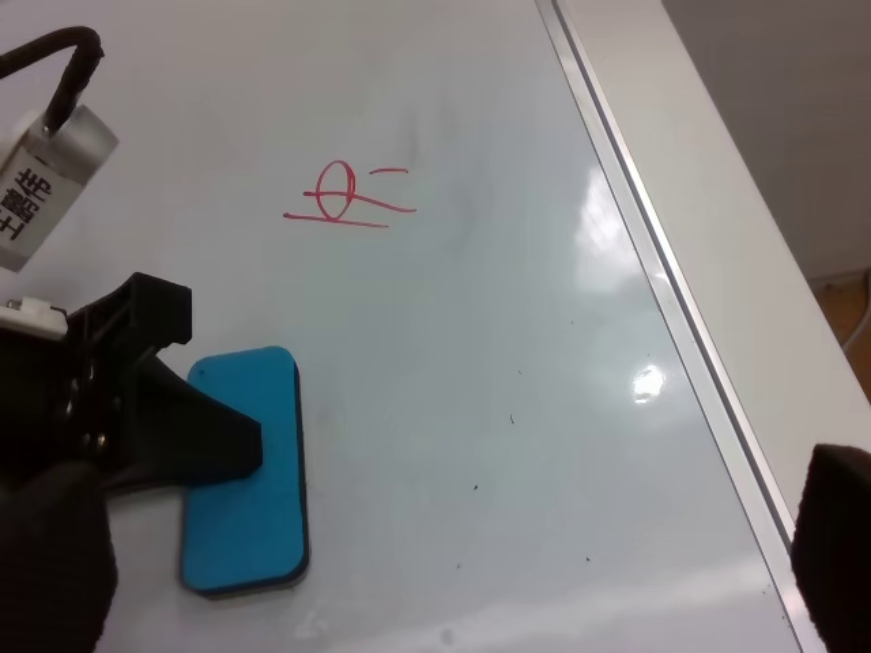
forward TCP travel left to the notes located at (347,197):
379mm
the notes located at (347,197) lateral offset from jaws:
Left 44mm
